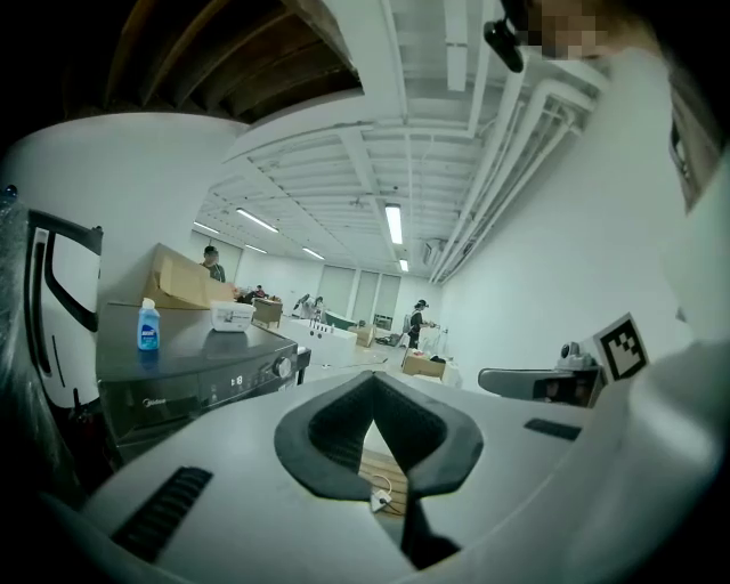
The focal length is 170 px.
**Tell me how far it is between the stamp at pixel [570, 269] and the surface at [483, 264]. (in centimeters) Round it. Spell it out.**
no stamp visible

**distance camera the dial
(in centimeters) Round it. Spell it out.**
fifty centimetres

